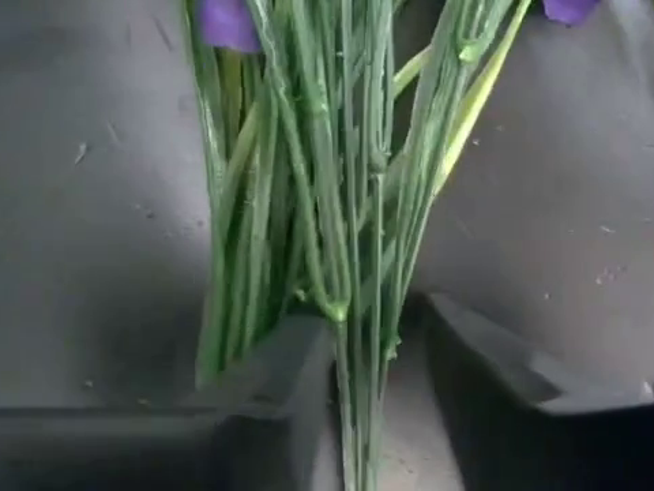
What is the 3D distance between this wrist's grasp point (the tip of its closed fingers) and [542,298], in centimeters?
4.1

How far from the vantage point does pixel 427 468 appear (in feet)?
0.36

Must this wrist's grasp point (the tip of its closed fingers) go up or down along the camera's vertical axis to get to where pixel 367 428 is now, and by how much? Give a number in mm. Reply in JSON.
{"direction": "down", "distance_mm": 25}

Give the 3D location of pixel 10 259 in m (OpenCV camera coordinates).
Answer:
(-0.076, 0.003, 0.109)

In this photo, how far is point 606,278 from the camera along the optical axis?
0.11 meters

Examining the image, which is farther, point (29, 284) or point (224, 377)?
point (29, 284)

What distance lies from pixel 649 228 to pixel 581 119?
0.04 m

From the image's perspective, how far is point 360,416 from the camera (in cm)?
10.2

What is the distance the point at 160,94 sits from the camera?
110 millimetres

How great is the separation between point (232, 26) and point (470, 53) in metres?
0.05

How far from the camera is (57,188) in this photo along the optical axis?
109 millimetres

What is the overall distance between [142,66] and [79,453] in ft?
0.33

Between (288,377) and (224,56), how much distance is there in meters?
0.07

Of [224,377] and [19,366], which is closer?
[224,377]

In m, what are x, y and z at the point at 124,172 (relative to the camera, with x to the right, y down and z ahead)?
(-0.049, -0.018, 0.110)

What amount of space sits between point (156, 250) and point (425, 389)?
2.94 inches

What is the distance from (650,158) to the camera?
114mm

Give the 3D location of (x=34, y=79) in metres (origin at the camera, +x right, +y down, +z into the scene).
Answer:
(-0.071, -0.040, 0.109)

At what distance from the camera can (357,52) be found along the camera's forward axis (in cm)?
9.8

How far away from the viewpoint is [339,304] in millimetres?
97

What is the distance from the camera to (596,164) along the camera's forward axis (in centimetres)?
11.3

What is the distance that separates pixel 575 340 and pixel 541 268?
2.1 cm

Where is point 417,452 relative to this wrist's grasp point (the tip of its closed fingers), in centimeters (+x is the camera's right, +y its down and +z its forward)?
(0.7, 3.4, 0.0)

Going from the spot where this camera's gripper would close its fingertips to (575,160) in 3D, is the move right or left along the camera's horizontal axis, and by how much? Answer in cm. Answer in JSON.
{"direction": "right", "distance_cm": 5.0}

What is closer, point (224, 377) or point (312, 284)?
point (224, 377)
